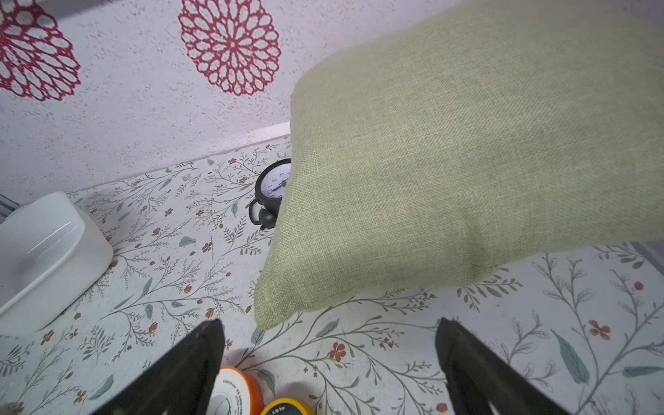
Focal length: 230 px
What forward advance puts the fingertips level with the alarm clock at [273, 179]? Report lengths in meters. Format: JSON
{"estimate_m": 0.280}
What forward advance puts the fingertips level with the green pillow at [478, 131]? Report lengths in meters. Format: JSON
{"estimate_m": 0.120}
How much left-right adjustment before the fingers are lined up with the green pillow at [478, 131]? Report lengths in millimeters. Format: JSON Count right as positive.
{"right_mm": 113}
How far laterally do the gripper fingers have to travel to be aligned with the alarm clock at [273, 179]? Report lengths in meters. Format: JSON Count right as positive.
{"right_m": -0.091}
